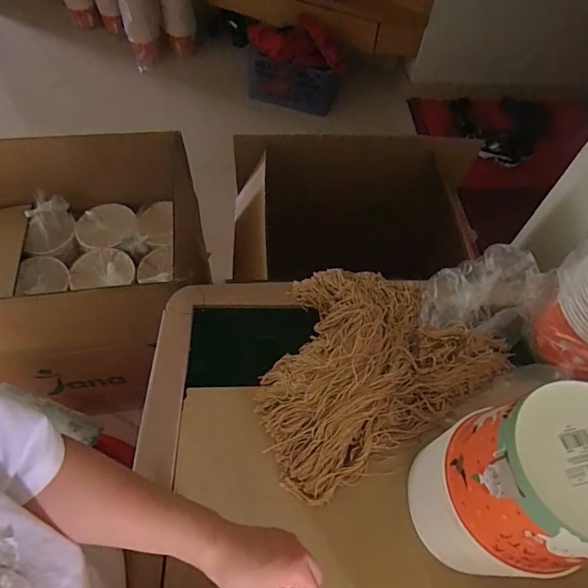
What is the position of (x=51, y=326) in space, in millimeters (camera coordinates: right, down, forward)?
(-529, 70, 943)

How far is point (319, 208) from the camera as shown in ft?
4.142

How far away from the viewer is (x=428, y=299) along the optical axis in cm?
69.9

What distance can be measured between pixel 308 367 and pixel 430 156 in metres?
0.734

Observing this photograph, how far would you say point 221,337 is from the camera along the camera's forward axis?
72.6 centimetres

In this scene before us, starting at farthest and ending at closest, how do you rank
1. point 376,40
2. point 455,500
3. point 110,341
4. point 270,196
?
point 376,40
point 270,196
point 110,341
point 455,500

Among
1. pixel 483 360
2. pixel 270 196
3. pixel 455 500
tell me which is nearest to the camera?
pixel 455 500

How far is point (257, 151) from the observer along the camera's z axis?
113.2cm

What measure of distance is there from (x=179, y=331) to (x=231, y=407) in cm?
16.3

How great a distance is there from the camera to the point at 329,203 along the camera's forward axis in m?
1.256

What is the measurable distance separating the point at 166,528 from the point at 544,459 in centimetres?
32.6

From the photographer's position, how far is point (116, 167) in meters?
1.180

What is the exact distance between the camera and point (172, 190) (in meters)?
1.245

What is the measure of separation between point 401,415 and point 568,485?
0.288 meters

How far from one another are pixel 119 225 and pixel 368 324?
35.65 inches

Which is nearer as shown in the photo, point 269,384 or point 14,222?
point 269,384

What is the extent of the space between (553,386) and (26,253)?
1269mm

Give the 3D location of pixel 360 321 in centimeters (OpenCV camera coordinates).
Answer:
(10.1, 4.2, 65.6)

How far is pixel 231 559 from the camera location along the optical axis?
375 millimetres

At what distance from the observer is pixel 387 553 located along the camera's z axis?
566mm

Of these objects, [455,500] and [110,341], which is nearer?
[455,500]

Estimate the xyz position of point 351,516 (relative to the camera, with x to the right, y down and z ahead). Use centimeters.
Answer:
(7.7, 29.8, 57.9)

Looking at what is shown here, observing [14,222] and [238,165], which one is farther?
[14,222]
